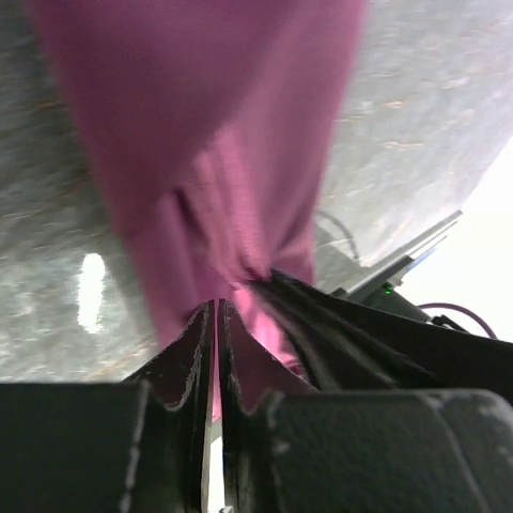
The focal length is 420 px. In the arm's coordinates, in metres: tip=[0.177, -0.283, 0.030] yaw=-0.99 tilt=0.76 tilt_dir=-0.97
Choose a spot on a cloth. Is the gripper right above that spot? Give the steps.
Cloth: at (205, 102)
Going straight down, the gripper lands at: (188, 286)
Gap right in the picture ≈ 0.014 m
Gap up in the picture ≈ 0.067 m
Picture right, in the arm's axes = (cos(yaw), sin(yaw)) = (cos(-0.99), sin(-0.99)) = (0.549, -0.836)
Picture up, in the arm's axes = (-sin(yaw), cos(yaw)) = (0.836, 0.549)
Move = gap right · picture right + gap up · picture up = 0.014 · (0.549, -0.836) + 0.067 · (0.836, 0.549) = (0.064, 0.025) m
Target = tip + move = (0.177, -0.283) + (0.064, 0.025) = (0.241, -0.258) m
Length of the move = √(0.064² + 0.025²) = 0.069 m
Lined up (within 0.02 m)? 0.069 ≥ 0.02, so no
